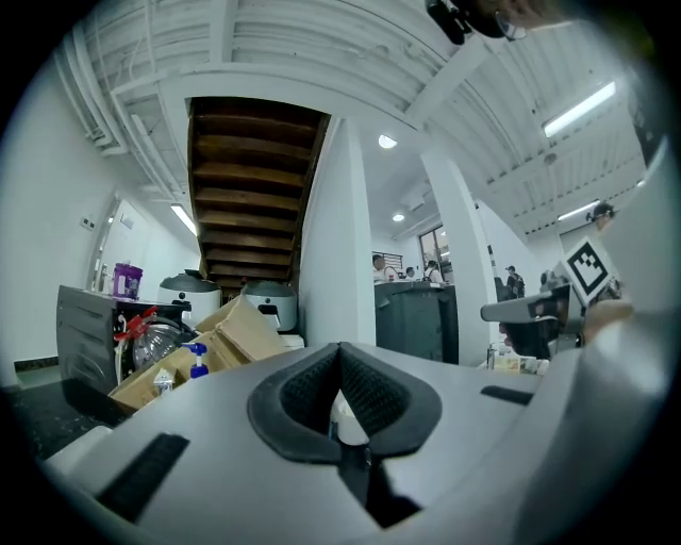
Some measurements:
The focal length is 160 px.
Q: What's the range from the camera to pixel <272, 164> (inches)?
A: 54.1 inches
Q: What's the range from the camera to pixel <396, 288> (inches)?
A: 34.5 inches
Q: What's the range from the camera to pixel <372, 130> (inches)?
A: 45.3 inches
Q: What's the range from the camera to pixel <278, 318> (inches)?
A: 48.8 inches
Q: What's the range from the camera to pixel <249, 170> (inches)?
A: 52.1 inches
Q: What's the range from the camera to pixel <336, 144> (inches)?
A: 48.6 inches
